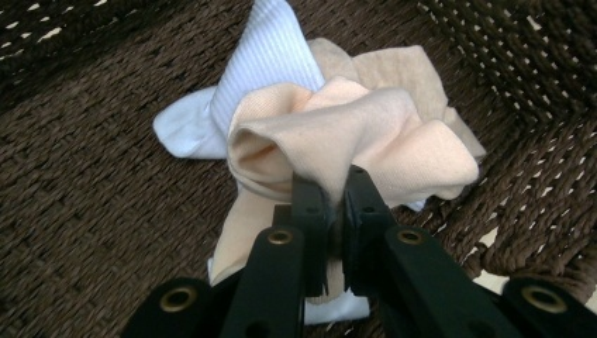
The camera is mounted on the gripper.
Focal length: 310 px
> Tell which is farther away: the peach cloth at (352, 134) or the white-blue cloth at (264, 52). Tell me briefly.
It's the white-blue cloth.
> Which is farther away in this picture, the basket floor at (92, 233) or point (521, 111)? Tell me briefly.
Point (521, 111) is further.
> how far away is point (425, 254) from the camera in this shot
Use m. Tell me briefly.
Close to 0.067 metres.
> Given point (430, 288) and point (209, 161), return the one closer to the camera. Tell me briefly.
point (430, 288)
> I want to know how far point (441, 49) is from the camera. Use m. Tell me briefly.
Somewhere near 0.251 metres.
